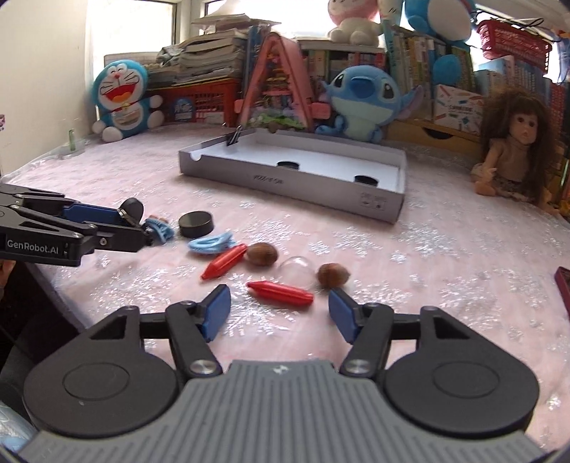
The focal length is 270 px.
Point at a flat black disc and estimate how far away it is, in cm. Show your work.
Location: (196, 224)
Endpoints: (178, 228), (213, 221)
Span in pixels = √((213 - 178)² + (228 - 221)²) = 36 px
Actual span ≈ 3.3 cm
Distance = focal length × actual span / span in pixels = 270 × 3.3 / 36 = 24.8 cm
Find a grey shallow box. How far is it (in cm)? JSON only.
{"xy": [296, 180], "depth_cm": 29.1}
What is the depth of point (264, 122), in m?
0.547
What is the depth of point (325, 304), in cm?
17.1
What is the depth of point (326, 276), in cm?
18.3
